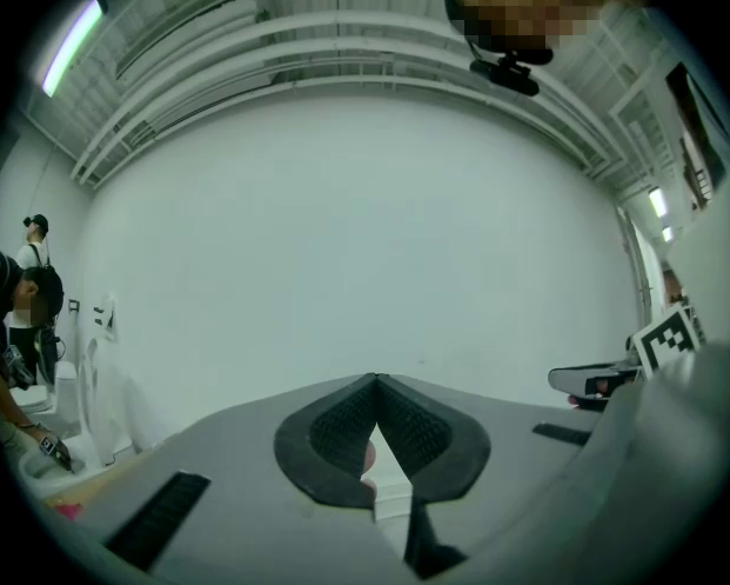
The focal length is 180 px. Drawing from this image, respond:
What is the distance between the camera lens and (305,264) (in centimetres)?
54.9

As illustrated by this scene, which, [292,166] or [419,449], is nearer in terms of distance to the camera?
[419,449]

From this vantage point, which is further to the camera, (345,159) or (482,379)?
(345,159)

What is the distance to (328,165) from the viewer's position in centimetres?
62.9

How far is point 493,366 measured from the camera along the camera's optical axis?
1.658ft

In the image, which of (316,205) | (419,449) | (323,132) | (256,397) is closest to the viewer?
(419,449)

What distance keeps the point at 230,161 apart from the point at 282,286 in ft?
2.448

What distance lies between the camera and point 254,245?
556mm

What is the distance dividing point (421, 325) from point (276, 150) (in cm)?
97.1

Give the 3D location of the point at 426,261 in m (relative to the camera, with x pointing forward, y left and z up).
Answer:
(0.564, -0.203, 0.102)

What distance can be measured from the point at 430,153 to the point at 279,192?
0.691 m

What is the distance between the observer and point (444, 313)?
53.5 centimetres

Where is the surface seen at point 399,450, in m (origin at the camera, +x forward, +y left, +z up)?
(0.081, -0.019, -0.091)

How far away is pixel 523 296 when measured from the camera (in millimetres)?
556

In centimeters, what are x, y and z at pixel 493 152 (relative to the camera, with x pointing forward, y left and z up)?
(70.7, -72.2, 79.5)

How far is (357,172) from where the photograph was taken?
625 mm

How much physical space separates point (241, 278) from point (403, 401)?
0.640 meters

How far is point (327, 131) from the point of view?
674 mm

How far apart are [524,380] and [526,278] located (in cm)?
40.6

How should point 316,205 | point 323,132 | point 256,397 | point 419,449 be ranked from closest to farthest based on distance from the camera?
point 419,449 → point 256,397 → point 316,205 → point 323,132

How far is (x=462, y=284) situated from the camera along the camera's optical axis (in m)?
0.555

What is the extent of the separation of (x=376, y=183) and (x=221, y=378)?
0.898 meters

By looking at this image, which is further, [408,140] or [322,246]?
[408,140]
